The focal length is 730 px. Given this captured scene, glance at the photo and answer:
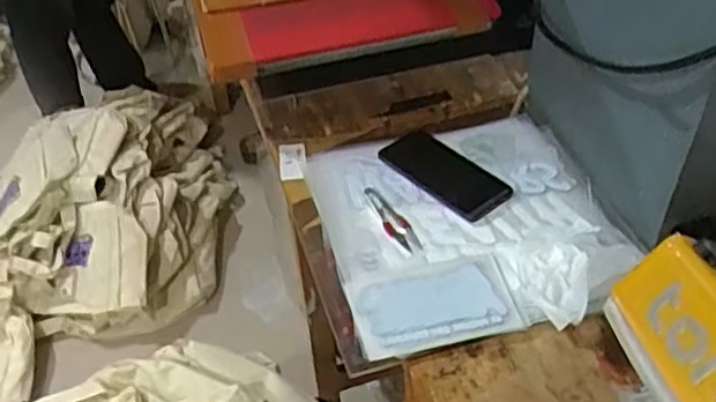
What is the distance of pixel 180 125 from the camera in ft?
6.665

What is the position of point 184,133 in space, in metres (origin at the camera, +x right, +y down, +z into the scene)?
(-0.487, -0.189, 2.056)

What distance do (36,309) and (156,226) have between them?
34.3 centimetres

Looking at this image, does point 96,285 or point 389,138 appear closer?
point 389,138

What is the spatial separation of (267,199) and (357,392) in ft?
2.082

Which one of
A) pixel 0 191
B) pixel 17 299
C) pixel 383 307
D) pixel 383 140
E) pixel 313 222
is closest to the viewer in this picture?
pixel 383 307

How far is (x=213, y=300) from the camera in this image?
172.5 centimetres

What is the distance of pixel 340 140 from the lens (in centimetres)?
95.3

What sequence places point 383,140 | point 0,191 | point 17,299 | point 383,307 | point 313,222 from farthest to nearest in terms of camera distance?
point 0,191
point 17,299
point 383,140
point 313,222
point 383,307

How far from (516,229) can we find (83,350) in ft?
4.081

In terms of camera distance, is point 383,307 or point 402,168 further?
point 402,168

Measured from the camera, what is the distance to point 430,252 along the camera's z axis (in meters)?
0.793

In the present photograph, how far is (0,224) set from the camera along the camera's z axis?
176.0 cm

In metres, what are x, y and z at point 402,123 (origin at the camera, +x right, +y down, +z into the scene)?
(0.058, -0.102, 0.958)

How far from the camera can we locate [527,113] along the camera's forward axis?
0.955m

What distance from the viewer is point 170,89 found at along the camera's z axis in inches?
91.03

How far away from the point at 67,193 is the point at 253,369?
0.961 m

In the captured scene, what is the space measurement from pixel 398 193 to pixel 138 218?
38.66 inches

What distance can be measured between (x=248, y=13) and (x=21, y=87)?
5.231 feet

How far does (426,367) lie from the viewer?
0.699m

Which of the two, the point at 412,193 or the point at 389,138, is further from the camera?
the point at 389,138

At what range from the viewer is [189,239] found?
1.724 metres

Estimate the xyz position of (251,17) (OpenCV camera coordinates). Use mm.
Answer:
(-144, -246, 987)
